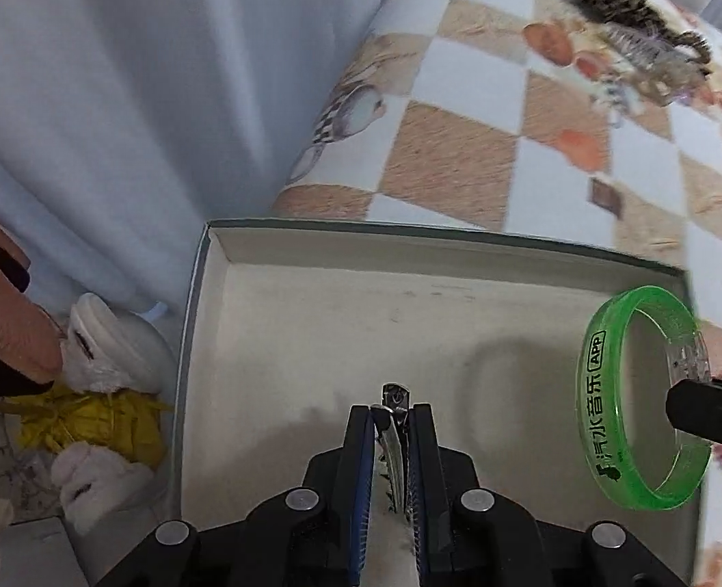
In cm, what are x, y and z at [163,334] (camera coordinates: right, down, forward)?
(-37.0, 7.3, 72.9)

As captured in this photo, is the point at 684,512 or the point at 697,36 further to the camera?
the point at 697,36

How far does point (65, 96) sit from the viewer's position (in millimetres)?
281

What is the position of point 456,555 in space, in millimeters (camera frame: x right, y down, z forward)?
(17, 47, 65)

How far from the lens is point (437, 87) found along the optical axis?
8.75 inches

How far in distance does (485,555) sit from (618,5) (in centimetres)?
39.6

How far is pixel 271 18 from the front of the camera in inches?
13.18

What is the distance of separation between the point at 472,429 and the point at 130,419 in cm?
62.1

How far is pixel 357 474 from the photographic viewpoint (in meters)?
0.087

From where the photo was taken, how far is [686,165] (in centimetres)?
22.6

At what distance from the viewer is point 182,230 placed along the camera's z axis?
593 millimetres

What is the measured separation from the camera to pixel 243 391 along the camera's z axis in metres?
0.163

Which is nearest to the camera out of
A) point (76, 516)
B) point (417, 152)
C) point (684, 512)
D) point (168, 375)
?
point (684, 512)

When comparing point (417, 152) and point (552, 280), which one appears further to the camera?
point (417, 152)

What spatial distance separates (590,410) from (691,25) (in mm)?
524

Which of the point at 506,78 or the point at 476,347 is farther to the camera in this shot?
the point at 506,78

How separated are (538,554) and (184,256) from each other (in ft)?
2.176

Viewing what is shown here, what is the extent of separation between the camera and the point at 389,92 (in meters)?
0.219

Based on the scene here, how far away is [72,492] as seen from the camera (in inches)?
16.83

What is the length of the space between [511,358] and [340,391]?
0.243 feet

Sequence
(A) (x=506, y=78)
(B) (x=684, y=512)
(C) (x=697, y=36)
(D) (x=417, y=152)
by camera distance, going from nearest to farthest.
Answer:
(B) (x=684, y=512), (D) (x=417, y=152), (A) (x=506, y=78), (C) (x=697, y=36)

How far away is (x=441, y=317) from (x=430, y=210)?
5.3 centimetres

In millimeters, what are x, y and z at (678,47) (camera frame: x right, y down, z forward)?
(314, -256, 282)
